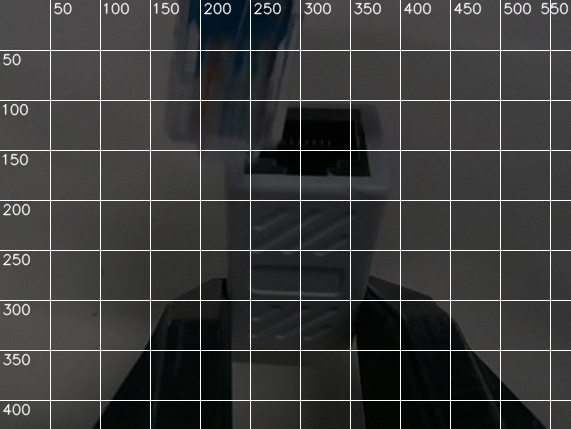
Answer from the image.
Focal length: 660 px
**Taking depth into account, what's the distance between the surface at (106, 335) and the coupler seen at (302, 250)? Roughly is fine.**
about 4 cm

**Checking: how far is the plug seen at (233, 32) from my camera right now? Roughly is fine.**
about 7 cm

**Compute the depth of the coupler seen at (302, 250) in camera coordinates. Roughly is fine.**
about 9 cm

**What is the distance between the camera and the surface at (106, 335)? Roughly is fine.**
about 11 cm

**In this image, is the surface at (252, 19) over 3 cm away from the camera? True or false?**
true

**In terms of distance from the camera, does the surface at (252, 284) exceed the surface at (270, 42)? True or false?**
true

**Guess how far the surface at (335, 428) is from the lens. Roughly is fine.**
about 10 cm

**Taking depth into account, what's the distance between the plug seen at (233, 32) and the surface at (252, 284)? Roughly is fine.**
about 4 cm

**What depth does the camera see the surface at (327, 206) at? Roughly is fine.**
about 8 cm

